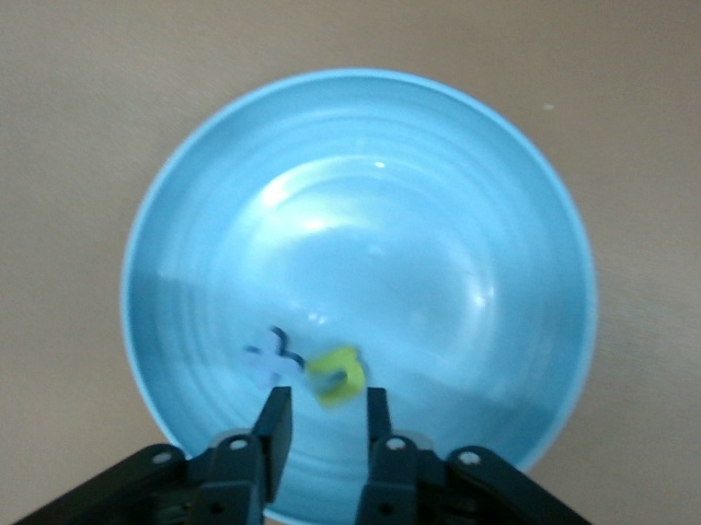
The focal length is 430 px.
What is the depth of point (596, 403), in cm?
20.6
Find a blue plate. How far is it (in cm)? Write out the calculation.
Location: (198, 198)
Edges: (130, 360), (579, 221)
Apparent size = sqrt((579 - 130)^2 + (360 - 221)^2) = 470 px
Actual size ≈ 19.9 cm
Depth = focal length * actual size / apparent size = 430 * 19.9 / 470 = 18.2 cm
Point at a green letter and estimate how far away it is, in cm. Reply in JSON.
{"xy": [337, 375], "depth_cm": 20.2}
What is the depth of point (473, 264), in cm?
19.5
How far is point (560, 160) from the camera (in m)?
0.196
